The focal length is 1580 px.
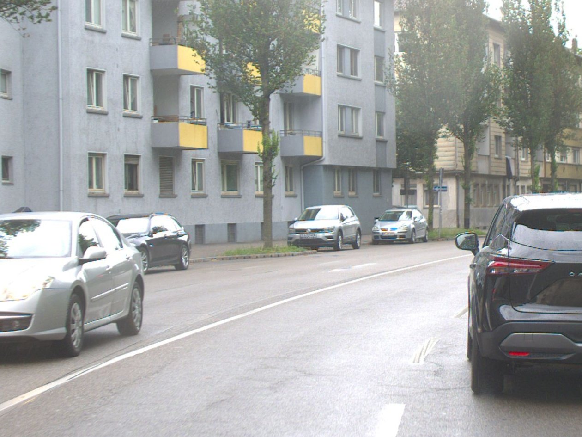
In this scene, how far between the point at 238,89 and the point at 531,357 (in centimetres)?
5143

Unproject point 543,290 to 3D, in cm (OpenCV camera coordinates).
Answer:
(182, 51, 1136)

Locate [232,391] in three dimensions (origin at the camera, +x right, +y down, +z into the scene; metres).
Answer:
(-0.49, 1.42, 13.09)

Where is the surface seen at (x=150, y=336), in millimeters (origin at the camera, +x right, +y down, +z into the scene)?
(-1622, 1355, 18328)

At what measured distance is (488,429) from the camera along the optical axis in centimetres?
1108

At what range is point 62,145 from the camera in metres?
50.6

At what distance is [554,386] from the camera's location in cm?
1128

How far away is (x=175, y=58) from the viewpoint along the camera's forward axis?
5575 centimetres

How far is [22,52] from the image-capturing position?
4909 cm

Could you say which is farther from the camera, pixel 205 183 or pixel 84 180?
pixel 205 183

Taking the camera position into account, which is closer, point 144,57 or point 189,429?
point 189,429

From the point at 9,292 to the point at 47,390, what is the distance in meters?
1.90

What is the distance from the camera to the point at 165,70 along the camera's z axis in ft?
183

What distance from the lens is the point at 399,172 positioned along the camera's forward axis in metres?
78.9

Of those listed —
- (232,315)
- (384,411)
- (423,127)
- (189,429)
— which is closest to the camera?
(189,429)

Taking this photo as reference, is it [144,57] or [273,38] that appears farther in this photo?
[144,57]

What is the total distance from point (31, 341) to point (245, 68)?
37333 mm

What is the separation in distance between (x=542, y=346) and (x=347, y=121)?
196 ft

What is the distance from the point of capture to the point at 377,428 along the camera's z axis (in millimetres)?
11095

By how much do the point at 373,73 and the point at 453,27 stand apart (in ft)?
15.3

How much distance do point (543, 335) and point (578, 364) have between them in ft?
1.05

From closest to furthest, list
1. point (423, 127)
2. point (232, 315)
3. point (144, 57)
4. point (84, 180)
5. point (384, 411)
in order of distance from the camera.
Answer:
point (384, 411), point (232, 315), point (84, 180), point (144, 57), point (423, 127)

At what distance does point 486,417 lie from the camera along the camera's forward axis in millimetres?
11360
